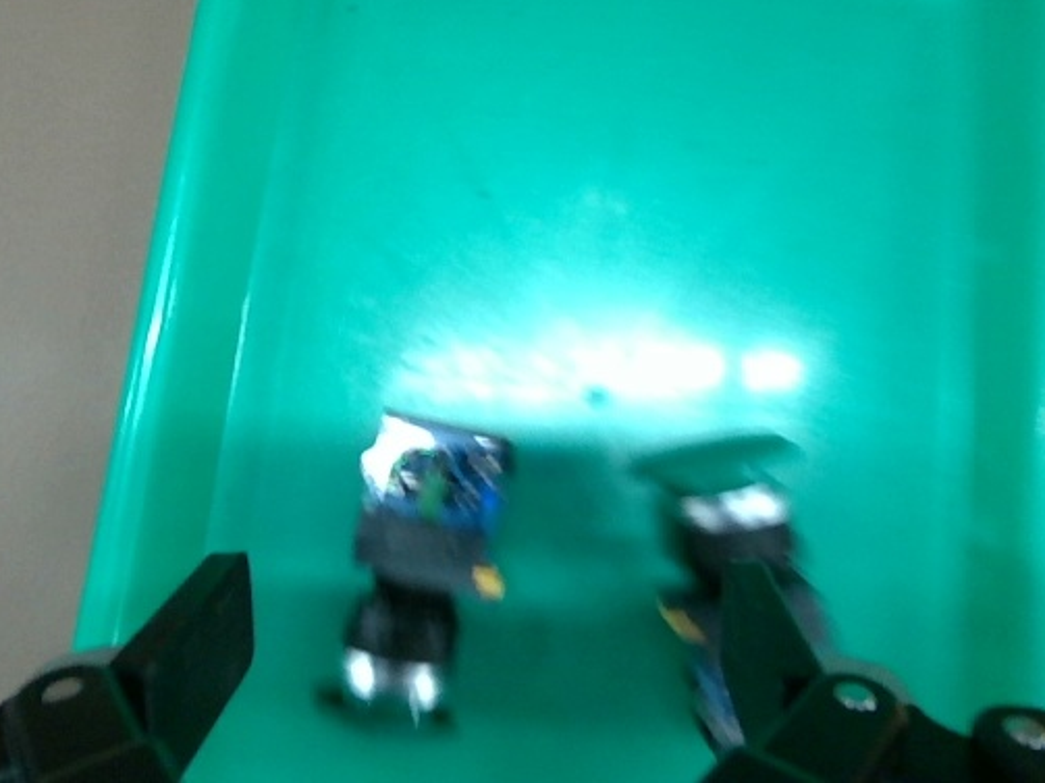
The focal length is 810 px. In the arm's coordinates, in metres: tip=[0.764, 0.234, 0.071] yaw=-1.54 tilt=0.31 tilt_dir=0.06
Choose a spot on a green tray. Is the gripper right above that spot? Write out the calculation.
Green tray: pixel (599, 144)
Going straight down, the gripper lands at: (510, 541)
Offset right in the image ≈ 0.029 m
Offset up in the image ≈ 0.118 m
Image right, in the arm's axes = (cos(yaw), sin(yaw)) = (cos(-1.54), sin(-1.54)) = (0.031, -1.000)
Image up, in the arm's axes = (-sin(yaw), cos(yaw)) = (1.000, 0.031)
Move = offset right * image right + offset up * image up = 0.029 * (0.031, -1.000) + 0.118 * (1.000, 0.031) = (0.119, -0.025) m
Target = tip + move = (0.764, 0.234) + (0.119, -0.025) = (0.883, 0.209) m
Distance to move = sqrt(0.119^2 + (-0.025)^2) = 0.122 m
Lined up (within 0.02 m)? 0.122 >= 0.02, so no
